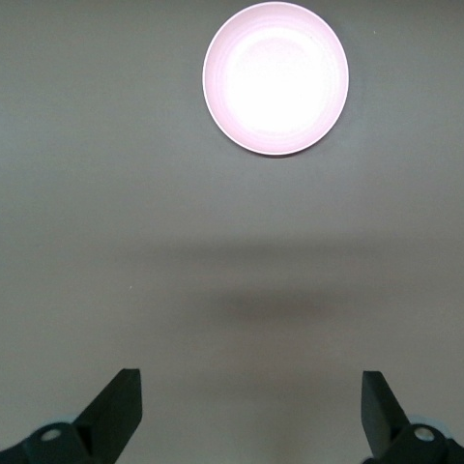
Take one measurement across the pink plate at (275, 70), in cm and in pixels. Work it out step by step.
Physical span ~ 19.5 cm
Opposite edges: (203, 78), (347, 78)
Span in the image = 347 - 203 = 144 px
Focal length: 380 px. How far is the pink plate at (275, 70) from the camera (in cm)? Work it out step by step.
Depth = focal length * physical span / span in the image = 380 * 19.5 / 144 = 51.5 cm
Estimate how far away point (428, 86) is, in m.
0.524
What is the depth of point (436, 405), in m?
0.590
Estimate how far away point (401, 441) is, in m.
0.102
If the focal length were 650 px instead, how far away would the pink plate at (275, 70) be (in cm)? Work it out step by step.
Depth = focal length * physical span / span in the image = 650 * 19.5 / 144 = 88.0 cm
